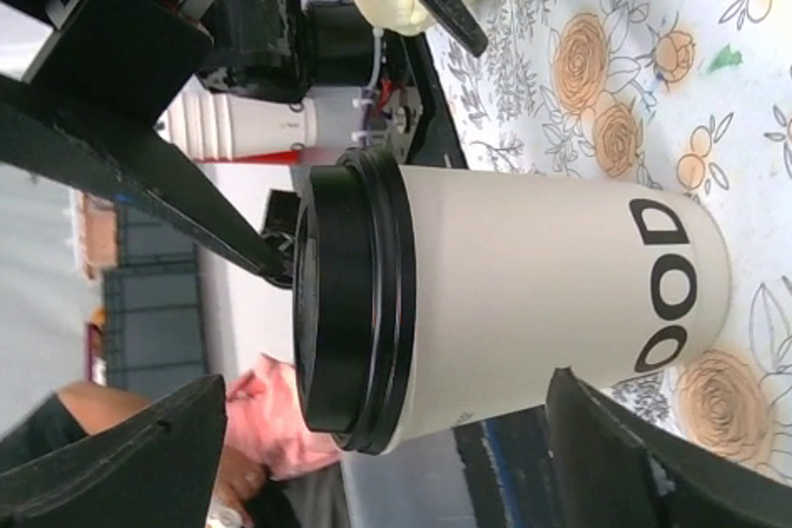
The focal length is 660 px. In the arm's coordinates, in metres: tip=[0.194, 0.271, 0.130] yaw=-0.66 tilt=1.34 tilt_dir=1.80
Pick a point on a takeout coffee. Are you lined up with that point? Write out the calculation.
Takeout coffee: at (453, 284)
Spot straight below the gripper: (790, 346)
Gap right in the picture ≈ -0.014 m
Gap up in the picture ≈ 0.021 m
Picture right, in the arm's axes = (cos(yaw), sin(yaw)) = (cos(-0.66), sin(-0.66)) = (0.790, -0.613)
Picture up, in the arm's axes = (-sin(yaw), cos(yaw)) = (0.613, 0.790)
Move = gap right × picture right + gap up × picture up = -0.014 × (0.790, -0.613) + 0.021 × (0.613, 0.790) = (0.002, 0.025) m
New position = tip + move = (0.194, 0.271) + (0.002, 0.025) = (0.196, 0.296) m
Distance to move = √(0.002² + 0.025²) = 0.025 m
Lined up (within 0.02 m)? 0.025 ≥ 0.02, so no
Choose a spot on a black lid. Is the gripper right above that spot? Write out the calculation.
Black lid: at (353, 289)
Spot straight below the gripper: (790, 346)
Gap right in the picture ≈ -0.017 m
Gap up in the picture ≈ 0.020 m
Picture right, in the arm's axes = (cos(yaw), sin(yaw)) = (cos(-0.66), sin(-0.66)) = (0.790, -0.613)
Picture up, in the arm's axes = (-sin(yaw), cos(yaw)) = (0.613, 0.790)
Move = gap right × picture right + gap up × picture up = -0.017 × (0.790, -0.613) + 0.020 × (0.613, 0.790) = (-0.001, 0.026) m
New position = tip + move = (0.194, 0.271) + (-0.001, 0.026) = (0.193, 0.297) m
Distance to move = √((-0.001)² + 0.026²) = 0.026 m
Lined up (within 0.02 m)? 0.026 ≥ 0.02, so no
